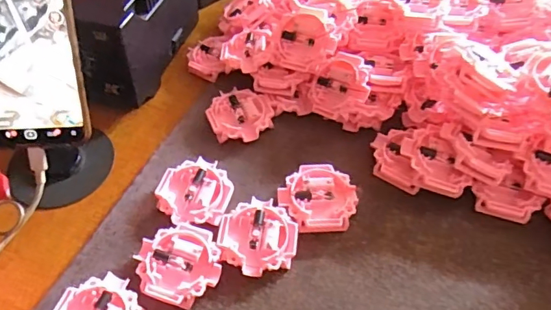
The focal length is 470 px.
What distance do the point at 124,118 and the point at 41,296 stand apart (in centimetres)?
16.0

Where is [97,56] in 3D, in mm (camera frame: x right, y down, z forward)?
(-140, -77, 366)

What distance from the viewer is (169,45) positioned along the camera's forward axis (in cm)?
43.1

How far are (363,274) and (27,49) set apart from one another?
0.26m

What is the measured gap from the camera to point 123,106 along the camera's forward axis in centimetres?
40.7

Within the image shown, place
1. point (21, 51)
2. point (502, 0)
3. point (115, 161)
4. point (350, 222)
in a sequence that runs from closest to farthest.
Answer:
point (21, 51) → point (350, 222) → point (115, 161) → point (502, 0)

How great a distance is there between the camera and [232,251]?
314mm

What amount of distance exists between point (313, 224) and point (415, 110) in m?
0.13

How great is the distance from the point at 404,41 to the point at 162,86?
0.21 metres

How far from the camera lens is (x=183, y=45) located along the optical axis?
1.513 feet

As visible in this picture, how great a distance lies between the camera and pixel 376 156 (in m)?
0.36

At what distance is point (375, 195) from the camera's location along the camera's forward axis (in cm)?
35.5

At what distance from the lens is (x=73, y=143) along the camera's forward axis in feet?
1.04

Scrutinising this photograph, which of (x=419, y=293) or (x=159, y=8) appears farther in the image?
(x=159, y=8)

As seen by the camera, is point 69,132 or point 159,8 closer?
point 69,132

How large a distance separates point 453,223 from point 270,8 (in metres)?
0.24

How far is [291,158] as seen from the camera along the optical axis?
0.38 meters

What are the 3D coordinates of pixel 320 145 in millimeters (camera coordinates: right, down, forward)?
(36, -8, 388)

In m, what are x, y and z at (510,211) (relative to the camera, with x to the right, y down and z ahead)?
(0.164, 0.039, 0.340)

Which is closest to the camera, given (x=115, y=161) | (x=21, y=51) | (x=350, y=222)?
(x=21, y=51)

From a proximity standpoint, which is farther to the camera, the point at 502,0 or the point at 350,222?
the point at 502,0

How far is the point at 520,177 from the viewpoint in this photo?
13.66 inches

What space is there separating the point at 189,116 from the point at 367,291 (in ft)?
0.66
